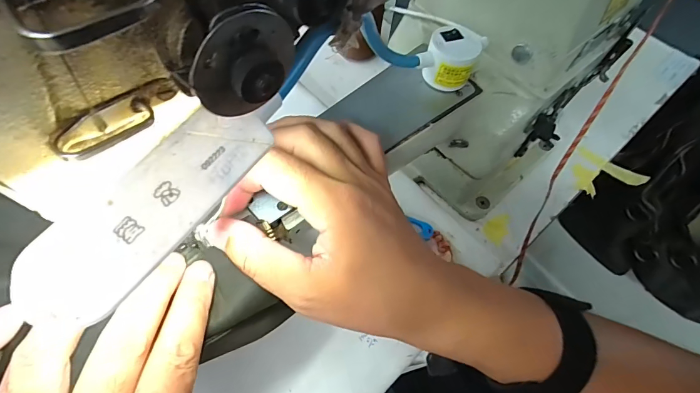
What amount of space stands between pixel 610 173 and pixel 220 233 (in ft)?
1.51

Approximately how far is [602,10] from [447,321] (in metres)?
0.23

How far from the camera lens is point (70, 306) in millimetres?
92

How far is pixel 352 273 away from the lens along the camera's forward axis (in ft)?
0.60

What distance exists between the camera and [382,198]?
208 millimetres

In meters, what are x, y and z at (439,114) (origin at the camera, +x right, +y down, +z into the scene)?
(0.065, -0.059, 0.273)

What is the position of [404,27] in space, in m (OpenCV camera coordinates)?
(0.049, -0.151, 0.337)

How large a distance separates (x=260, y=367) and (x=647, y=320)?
63.1 cm

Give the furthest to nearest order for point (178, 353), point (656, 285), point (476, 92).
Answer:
point (656, 285)
point (476, 92)
point (178, 353)

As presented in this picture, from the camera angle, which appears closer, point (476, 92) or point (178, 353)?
point (178, 353)

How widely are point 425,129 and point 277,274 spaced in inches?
5.93

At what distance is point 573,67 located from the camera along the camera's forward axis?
300 mm

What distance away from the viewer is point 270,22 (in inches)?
3.47

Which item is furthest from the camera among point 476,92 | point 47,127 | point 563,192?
point 563,192

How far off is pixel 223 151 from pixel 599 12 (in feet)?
0.90

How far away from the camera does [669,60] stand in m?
0.54

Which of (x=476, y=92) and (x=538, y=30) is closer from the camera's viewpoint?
(x=538, y=30)

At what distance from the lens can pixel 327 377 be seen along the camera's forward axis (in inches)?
12.16

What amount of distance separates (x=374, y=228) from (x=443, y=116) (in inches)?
5.07

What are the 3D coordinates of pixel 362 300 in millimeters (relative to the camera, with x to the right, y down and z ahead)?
(6, 51, 184)

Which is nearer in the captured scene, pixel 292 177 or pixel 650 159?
pixel 292 177

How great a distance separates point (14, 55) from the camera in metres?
0.07

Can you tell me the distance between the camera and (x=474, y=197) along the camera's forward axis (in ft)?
1.32
